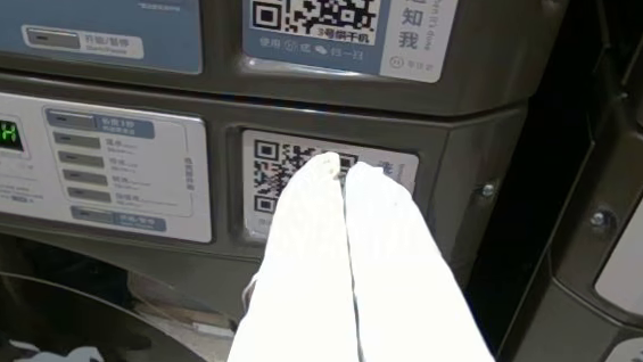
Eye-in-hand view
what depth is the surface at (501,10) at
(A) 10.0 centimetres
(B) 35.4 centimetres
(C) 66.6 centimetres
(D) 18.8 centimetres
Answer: B
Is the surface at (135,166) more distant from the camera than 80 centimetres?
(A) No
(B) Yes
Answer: A
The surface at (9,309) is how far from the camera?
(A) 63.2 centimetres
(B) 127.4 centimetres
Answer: A
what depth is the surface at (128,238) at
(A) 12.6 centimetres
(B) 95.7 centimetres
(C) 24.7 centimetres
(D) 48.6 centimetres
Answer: D
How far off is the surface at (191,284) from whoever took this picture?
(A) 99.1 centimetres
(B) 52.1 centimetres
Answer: B
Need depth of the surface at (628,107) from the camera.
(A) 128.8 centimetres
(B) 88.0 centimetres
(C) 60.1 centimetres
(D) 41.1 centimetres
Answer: D
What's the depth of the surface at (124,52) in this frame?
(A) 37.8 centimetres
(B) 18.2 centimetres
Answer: A
